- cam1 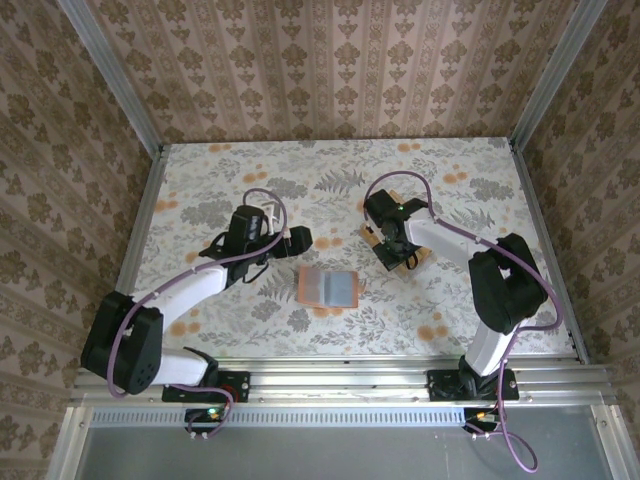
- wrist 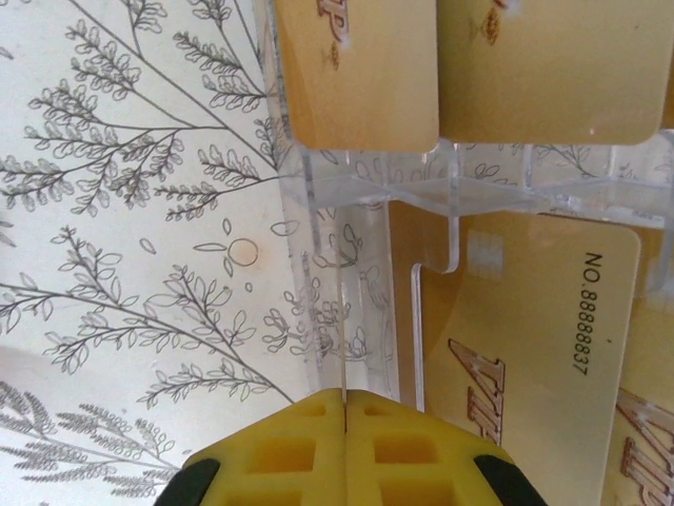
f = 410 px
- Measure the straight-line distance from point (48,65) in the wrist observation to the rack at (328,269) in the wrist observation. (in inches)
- about 3.7 inches
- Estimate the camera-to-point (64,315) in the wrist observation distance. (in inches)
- about 4.9 inches
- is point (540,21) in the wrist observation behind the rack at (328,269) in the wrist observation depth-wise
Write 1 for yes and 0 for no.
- 0
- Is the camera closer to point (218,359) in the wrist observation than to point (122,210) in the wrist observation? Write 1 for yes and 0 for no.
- 0
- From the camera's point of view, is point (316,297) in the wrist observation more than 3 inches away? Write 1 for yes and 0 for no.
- 1
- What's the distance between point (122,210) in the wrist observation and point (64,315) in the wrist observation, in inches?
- about 1.5 inches
